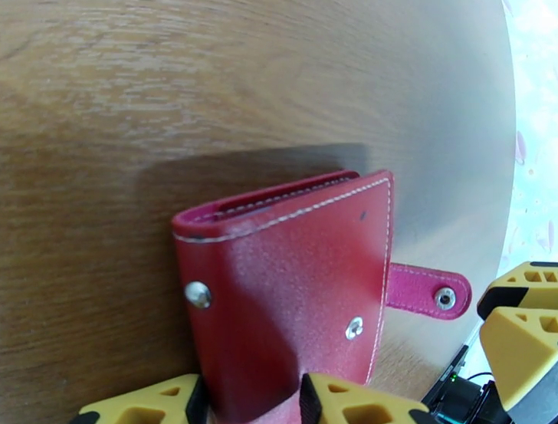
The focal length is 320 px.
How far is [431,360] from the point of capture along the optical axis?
0.272 metres

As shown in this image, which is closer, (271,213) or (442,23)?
(271,213)

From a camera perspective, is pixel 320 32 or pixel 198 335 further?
pixel 320 32

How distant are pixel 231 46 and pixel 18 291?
0.076 metres

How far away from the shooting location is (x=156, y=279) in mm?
72

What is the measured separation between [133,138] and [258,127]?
0.109ft

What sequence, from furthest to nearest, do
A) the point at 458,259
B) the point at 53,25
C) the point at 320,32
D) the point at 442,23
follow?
the point at 458,259 → the point at 442,23 → the point at 320,32 → the point at 53,25

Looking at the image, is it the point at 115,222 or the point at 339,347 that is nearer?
the point at 115,222

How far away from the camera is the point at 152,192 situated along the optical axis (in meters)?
0.067

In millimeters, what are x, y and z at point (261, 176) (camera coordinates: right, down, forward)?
(-5, -9, 87)

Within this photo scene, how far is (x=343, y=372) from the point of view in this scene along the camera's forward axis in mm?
109

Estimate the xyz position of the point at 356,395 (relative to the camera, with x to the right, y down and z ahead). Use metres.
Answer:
(0.020, 0.046, 0.070)

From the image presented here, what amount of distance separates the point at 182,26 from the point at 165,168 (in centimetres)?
3.4

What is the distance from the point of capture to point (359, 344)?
112 mm

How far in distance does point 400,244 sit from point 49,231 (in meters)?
0.143

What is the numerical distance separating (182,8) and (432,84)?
13.8 centimetres

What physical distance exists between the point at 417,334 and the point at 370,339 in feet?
0.383

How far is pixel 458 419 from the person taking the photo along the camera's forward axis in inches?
12.44

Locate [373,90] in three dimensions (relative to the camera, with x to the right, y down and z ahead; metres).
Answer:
(0.036, -0.046, 0.113)

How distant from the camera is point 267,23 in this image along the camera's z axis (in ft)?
0.253

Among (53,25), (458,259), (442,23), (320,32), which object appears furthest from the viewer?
(458,259)

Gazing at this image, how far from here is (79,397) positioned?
0.061 meters

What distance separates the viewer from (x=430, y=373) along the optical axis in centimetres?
29.3
